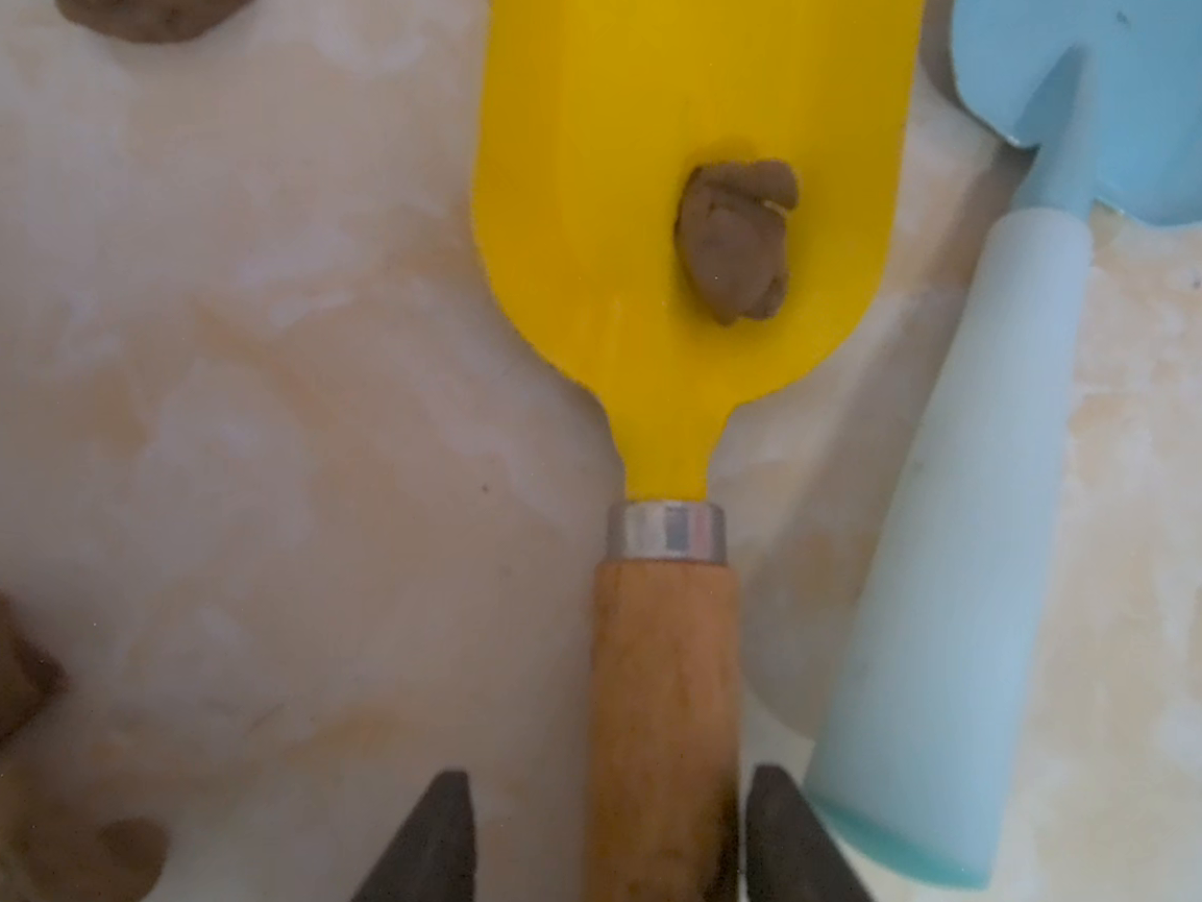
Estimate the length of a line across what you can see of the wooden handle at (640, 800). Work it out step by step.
Actual size ~ 2.0 cm
Opposite edges: (586, 799), (737, 803)
Apparent size = sqrt((737 - 586)**2 + (803 - 799)**2) = 151 px
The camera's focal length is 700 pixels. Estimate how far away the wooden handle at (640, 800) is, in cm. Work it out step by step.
Depth = focal length * actual size / apparent size = 700 * 2.0 / 151 = 9.3 cm
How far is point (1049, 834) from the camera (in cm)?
13.1
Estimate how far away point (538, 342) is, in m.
0.107
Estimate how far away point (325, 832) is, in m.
0.106
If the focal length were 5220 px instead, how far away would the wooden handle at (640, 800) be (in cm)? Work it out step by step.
Depth = focal length * actual size / apparent size = 5220 * 2.0 / 151 = 69.1 cm
